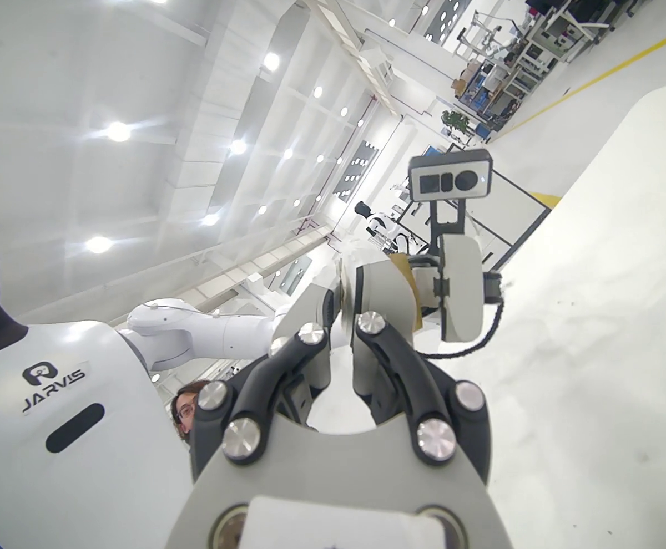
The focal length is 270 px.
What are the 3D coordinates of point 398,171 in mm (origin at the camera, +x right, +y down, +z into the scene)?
(1558, -2396, 6018)

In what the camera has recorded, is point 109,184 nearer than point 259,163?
Yes

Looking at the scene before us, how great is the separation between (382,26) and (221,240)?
488.3cm

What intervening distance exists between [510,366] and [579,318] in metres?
0.108

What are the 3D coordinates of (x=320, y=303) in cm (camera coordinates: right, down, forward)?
(-0.4, 1.1, 10.1)

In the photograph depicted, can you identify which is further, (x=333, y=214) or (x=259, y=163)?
(x=333, y=214)

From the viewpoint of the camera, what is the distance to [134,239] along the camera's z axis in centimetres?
339.1

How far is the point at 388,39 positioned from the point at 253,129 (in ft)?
10.451

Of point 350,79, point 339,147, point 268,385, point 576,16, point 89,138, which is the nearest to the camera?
point 268,385

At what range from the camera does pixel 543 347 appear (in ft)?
1.049

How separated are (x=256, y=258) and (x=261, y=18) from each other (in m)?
4.439

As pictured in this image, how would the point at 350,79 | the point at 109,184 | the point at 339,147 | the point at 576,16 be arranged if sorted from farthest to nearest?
the point at 339,147, the point at 350,79, the point at 576,16, the point at 109,184

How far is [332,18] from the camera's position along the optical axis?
339.8 cm

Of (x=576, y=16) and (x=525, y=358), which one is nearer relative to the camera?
(x=525, y=358)

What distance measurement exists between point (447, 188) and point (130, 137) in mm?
3518

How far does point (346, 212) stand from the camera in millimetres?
6457

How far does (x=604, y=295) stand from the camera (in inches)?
10.78

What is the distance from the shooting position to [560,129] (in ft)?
9.451

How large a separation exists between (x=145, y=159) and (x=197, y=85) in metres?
1.042

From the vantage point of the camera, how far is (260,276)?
19.109 ft

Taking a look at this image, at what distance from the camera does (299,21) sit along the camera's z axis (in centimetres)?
330.5

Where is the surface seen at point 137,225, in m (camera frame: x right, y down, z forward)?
(-2.518, -0.627, 3.306)

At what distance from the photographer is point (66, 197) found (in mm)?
2458
